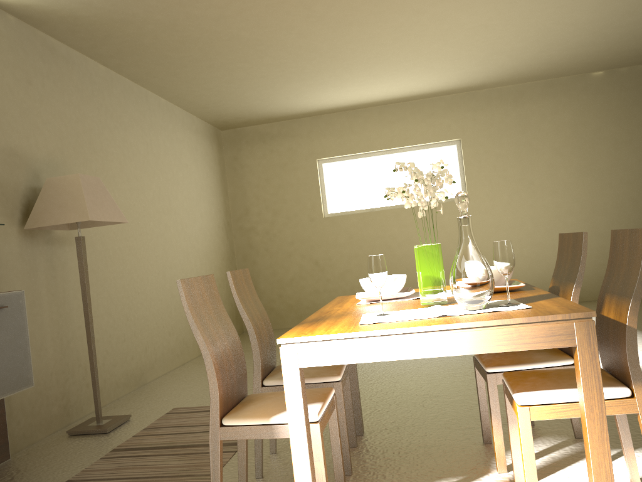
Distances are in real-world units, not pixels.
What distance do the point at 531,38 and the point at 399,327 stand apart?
16.3ft

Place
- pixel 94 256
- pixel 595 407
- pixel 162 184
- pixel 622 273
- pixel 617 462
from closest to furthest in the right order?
pixel 595 407 < pixel 622 273 < pixel 617 462 < pixel 94 256 < pixel 162 184

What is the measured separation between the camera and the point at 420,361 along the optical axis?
4.88 metres

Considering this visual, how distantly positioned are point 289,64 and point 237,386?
413cm

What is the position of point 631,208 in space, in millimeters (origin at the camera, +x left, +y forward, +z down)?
(-4049, 7247, -421)

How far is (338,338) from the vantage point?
1.82 meters

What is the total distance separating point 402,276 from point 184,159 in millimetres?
4700

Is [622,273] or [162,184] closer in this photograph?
[622,273]

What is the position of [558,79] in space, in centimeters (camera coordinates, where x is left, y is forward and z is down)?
(-317, 740, -215)

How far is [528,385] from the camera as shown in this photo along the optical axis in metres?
2.07

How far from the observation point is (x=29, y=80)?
4.10 metres

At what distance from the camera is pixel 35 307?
3884 millimetres

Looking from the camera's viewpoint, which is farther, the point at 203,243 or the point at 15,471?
the point at 203,243

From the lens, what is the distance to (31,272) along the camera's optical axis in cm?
389

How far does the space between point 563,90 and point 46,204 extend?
21.2 feet

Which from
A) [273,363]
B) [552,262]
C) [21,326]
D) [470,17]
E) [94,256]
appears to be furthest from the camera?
[552,262]

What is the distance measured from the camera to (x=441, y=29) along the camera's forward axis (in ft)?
17.1

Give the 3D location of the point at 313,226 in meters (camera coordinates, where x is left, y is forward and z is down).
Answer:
(0.10, 7.98, -0.20)

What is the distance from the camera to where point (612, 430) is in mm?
2806

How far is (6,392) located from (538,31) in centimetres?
547

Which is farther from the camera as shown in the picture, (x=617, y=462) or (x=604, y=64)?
(x=604, y=64)

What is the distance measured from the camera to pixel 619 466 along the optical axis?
2.39 metres

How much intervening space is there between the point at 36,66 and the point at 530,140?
19.5ft
